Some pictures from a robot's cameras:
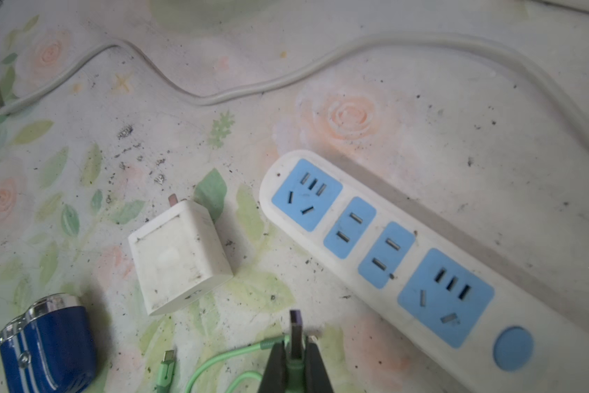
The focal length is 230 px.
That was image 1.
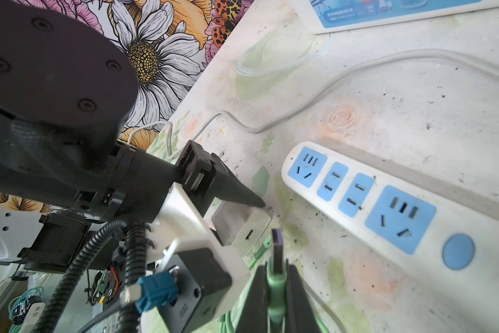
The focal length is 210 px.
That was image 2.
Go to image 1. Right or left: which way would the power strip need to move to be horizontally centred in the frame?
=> left
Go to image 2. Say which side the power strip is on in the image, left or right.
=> right
